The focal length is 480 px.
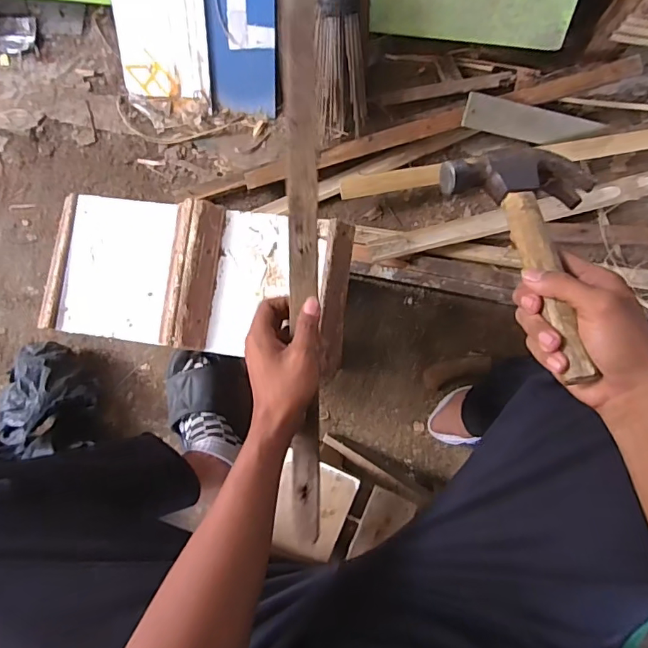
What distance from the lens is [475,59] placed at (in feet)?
2.796

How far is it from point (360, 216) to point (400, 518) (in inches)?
20.59

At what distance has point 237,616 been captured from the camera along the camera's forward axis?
1.237ft

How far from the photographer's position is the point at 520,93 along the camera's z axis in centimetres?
79.0

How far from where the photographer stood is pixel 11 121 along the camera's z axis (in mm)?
981

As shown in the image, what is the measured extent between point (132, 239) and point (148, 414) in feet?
1.368

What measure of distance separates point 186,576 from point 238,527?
0.170 ft

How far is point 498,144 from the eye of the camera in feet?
2.760

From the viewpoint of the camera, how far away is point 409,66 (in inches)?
34.88

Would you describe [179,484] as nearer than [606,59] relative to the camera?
Yes

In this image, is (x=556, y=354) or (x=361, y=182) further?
(x=361, y=182)

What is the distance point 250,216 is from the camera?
1.962ft

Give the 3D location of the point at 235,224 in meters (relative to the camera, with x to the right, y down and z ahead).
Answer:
(-0.110, -0.123, 0.598)

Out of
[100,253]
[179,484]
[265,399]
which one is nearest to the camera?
[265,399]

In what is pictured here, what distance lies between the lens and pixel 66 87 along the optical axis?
976 mm

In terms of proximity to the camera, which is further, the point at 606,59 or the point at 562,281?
the point at 606,59

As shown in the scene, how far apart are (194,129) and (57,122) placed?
0.963 feet

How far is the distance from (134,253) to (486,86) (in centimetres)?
63.1

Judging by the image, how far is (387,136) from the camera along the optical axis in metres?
0.824

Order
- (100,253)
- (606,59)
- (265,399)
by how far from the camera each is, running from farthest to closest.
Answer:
(606,59)
(100,253)
(265,399)

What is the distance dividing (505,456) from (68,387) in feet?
2.270

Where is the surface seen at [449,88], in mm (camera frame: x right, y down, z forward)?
(216, -404, 832)

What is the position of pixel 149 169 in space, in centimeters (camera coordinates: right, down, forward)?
(-33.9, -30.0, 94.2)
